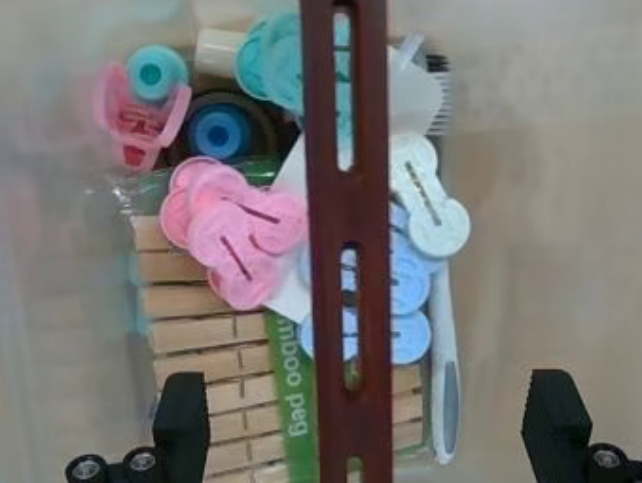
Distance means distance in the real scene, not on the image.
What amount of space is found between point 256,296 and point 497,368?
128mm

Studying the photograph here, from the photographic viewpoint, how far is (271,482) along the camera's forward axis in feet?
1.07

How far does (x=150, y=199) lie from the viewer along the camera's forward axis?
304 millimetres

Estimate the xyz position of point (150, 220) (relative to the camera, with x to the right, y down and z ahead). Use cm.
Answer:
(-6.8, -0.8, 30.0)

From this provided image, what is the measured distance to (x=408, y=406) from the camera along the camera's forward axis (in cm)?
34.9

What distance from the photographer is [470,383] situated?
0.36m

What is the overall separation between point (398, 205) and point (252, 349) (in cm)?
8.7

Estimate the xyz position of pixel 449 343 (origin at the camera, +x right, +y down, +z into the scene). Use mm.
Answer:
(59, 47, 337)

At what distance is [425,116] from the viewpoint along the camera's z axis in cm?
29.9

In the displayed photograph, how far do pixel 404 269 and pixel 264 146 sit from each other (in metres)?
0.07

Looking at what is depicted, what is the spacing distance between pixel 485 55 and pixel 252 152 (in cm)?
10.4

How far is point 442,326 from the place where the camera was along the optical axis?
0.33 meters

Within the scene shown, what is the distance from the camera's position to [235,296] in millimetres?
294

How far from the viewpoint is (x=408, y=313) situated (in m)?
0.30

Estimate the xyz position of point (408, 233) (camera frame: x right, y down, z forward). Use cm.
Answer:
(3.4, -0.3, 29.4)

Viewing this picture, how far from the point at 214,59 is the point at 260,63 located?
23 millimetres

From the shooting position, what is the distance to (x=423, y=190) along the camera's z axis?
0.29 meters

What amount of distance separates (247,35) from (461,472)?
0.23 m
